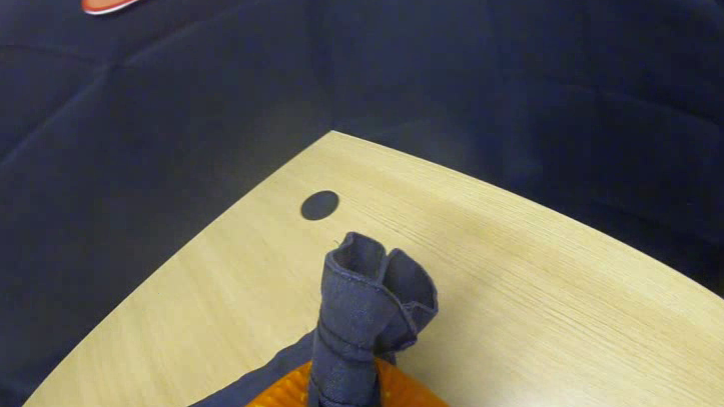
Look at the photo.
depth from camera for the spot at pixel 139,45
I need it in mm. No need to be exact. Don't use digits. Two hundred eighty-five millimetres
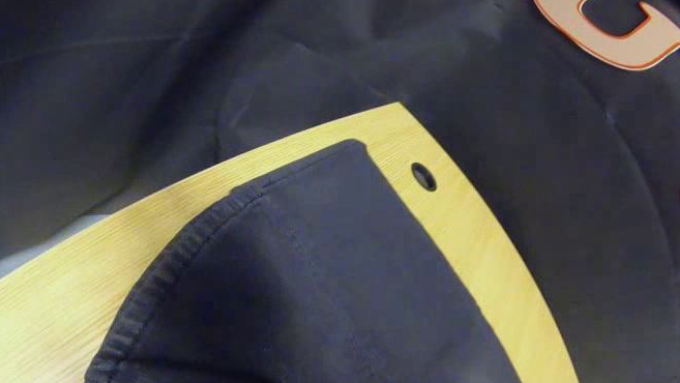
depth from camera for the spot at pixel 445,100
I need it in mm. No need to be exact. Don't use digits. Six hundred fifty-three millimetres
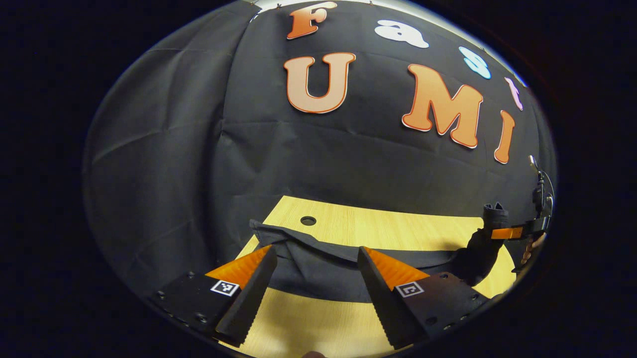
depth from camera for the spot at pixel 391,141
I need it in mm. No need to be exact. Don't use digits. Five hundred forty-one millimetres
